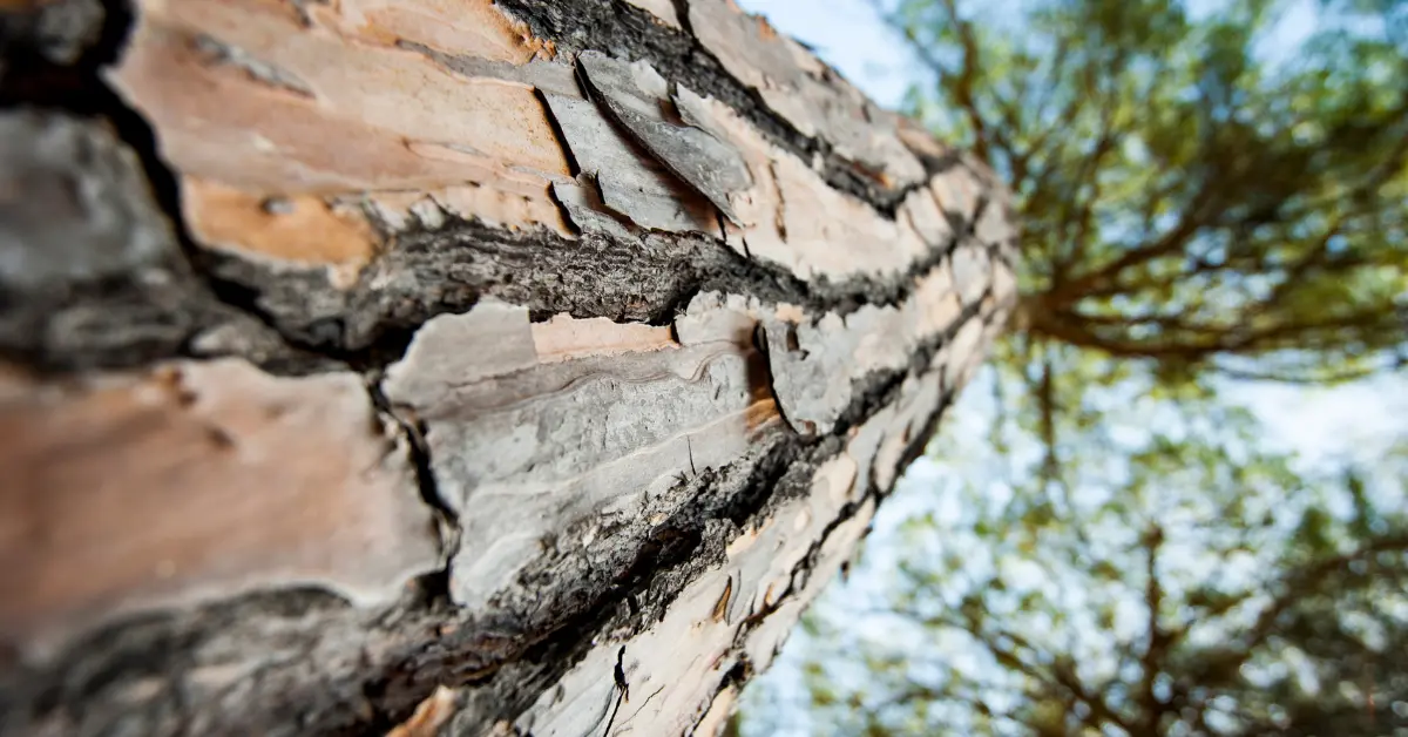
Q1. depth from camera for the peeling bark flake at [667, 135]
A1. 180 mm.

